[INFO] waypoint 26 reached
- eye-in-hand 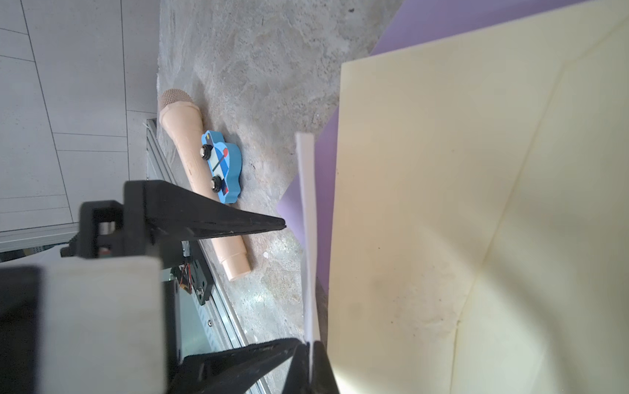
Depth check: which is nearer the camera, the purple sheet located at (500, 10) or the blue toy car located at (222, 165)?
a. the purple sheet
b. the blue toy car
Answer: a
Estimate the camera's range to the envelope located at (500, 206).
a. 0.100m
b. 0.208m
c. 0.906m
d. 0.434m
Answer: a
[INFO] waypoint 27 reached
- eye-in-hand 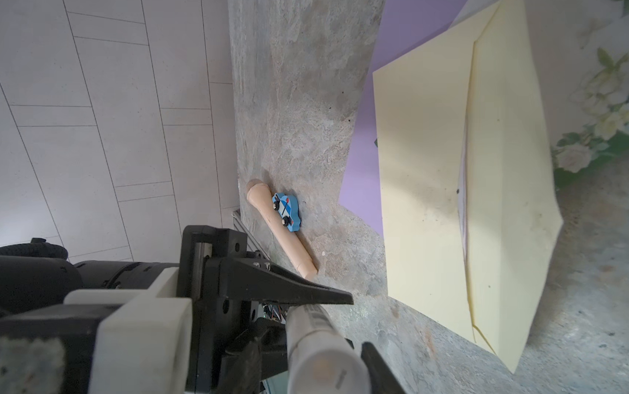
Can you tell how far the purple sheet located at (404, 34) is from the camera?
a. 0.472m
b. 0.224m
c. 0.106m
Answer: b
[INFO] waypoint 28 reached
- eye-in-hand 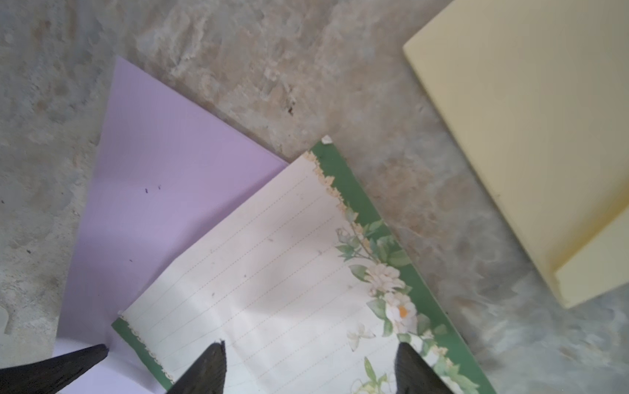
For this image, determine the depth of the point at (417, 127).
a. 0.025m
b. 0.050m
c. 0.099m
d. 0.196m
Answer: c
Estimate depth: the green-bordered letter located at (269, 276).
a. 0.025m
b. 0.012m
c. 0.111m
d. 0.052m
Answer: c
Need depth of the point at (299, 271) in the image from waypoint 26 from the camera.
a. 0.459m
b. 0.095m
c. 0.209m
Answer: c
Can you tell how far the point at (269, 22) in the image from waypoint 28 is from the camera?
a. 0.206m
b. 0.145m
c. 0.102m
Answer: c
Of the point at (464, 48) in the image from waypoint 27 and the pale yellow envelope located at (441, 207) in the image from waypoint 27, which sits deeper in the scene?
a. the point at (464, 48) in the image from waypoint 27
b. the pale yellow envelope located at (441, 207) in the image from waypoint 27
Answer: b
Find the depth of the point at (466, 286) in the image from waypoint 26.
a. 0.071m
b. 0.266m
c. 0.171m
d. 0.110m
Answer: d
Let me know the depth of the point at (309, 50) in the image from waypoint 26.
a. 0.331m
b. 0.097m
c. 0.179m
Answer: c
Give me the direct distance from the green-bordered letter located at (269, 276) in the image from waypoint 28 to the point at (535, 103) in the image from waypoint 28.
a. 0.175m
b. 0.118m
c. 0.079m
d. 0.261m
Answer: b
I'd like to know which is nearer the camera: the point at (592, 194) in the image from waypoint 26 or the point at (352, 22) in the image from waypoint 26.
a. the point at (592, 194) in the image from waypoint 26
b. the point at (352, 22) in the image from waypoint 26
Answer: a
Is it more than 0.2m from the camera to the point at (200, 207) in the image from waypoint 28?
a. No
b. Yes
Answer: a
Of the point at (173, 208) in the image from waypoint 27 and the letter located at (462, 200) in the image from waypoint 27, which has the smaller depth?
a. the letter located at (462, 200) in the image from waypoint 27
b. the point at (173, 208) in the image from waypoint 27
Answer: a
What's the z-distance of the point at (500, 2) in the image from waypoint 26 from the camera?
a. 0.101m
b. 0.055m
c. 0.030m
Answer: a
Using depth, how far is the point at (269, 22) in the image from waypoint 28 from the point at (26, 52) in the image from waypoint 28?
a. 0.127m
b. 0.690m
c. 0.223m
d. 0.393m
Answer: a
